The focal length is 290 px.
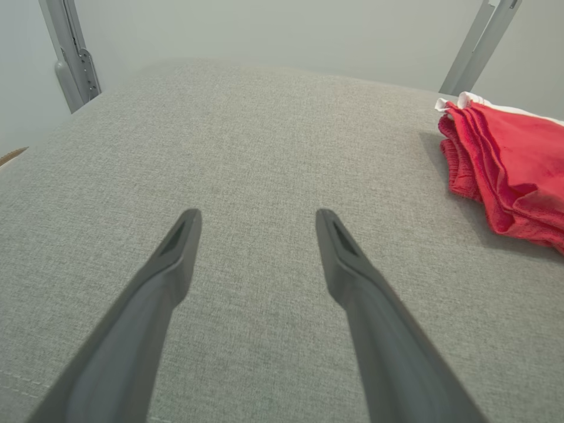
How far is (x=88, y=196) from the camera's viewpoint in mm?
210

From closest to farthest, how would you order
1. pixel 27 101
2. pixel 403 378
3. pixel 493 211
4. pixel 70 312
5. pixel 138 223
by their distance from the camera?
pixel 403 378 → pixel 70 312 → pixel 138 223 → pixel 493 211 → pixel 27 101

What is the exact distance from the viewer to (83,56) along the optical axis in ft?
2.38

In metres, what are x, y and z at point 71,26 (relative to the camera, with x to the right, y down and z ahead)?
(-0.555, -0.492, 0.665)

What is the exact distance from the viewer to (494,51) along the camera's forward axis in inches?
26.30

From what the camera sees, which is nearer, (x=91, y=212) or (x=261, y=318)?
(x=261, y=318)

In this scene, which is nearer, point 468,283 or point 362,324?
point 362,324

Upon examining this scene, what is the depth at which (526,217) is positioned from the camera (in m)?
0.22

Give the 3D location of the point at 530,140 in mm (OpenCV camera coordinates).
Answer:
(209, -60, 255)

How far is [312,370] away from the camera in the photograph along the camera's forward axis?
0.17m

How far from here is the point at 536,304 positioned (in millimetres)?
204

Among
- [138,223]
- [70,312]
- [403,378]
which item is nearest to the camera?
[403,378]

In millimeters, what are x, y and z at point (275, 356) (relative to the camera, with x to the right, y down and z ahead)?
(-4, 83, 166)

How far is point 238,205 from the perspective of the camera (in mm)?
220

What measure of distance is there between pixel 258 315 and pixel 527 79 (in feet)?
2.88

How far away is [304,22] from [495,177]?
61.1 centimetres

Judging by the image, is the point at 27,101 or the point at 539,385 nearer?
the point at 539,385

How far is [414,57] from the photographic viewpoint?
2.272 ft

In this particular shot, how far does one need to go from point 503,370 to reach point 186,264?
0.20 metres

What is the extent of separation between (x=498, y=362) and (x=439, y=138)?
0.23m

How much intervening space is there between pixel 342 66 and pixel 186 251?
2.500 ft

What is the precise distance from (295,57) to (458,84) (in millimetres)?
405

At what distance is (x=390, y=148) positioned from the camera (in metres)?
0.29
